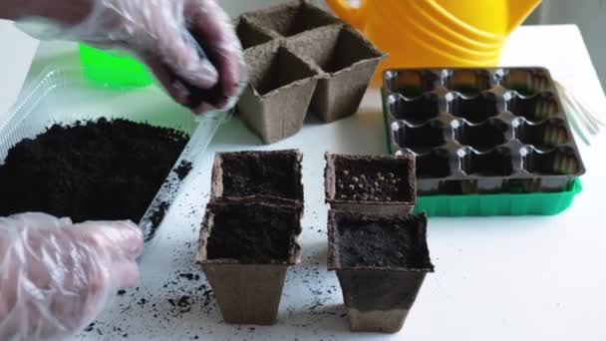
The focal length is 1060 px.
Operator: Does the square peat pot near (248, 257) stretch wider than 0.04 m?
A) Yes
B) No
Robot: A) Yes
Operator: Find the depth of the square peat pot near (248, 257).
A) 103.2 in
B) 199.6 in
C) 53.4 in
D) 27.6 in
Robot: D) 27.6 in
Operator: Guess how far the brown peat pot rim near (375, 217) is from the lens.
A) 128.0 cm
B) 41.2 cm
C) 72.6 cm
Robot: C) 72.6 cm
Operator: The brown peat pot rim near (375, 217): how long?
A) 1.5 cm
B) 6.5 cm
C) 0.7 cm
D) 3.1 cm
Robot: B) 6.5 cm
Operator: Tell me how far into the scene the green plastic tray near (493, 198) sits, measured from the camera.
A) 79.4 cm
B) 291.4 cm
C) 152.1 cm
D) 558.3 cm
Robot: A) 79.4 cm
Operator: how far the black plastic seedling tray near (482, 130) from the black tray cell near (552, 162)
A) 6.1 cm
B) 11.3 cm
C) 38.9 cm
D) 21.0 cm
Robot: A) 6.1 cm
